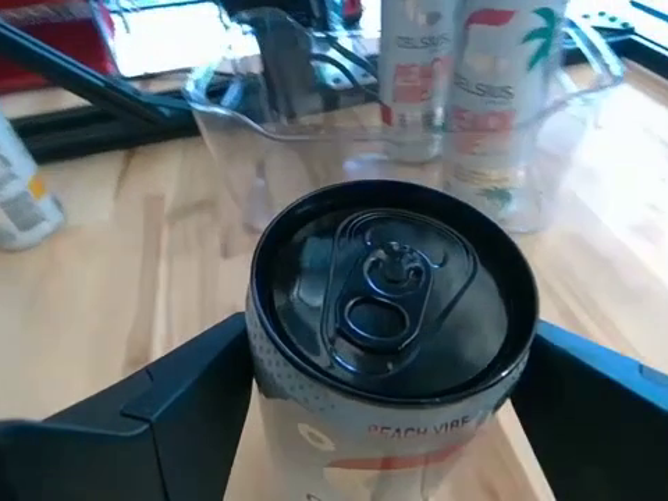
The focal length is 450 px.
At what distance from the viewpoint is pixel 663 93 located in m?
0.427

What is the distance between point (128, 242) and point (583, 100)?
315mm

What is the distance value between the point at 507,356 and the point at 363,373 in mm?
25

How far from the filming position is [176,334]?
0.905 feet

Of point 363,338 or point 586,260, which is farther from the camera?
point 586,260

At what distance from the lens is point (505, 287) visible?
8.5 cm

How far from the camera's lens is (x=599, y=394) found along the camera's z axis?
0.069 metres

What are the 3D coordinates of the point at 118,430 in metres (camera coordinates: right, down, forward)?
(-0.026, 0.022, 0.056)

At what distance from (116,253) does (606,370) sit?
0.332 m

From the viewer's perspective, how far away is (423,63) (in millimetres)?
284

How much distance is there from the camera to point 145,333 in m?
0.279

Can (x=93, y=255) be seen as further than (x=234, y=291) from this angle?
Yes

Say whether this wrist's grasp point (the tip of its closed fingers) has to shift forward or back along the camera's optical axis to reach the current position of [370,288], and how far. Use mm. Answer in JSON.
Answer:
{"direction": "back", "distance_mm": 26}

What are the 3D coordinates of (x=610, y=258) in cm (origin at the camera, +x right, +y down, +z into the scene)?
(17.8, 0.5, 28.7)

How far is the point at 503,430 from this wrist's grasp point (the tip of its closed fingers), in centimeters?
14.6

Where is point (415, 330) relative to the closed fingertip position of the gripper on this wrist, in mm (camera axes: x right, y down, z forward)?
(2, -5, -32)

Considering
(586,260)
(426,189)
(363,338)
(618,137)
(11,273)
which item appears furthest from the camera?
(618,137)

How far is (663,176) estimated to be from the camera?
340mm

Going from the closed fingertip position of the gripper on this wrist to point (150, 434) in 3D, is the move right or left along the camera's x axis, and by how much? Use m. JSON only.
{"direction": "left", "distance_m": 0.036}

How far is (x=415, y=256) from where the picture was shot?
8.9cm

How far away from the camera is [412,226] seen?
0.313ft

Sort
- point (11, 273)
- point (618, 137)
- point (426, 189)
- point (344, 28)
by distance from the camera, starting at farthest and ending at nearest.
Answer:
1. point (344, 28)
2. point (618, 137)
3. point (11, 273)
4. point (426, 189)

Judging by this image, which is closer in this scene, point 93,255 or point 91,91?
point 93,255

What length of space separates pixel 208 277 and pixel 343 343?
0.815 feet

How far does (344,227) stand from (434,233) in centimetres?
1.9

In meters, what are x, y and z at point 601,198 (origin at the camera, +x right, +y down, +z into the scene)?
(0.197, -0.038, 0.328)

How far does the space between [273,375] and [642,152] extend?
400 mm
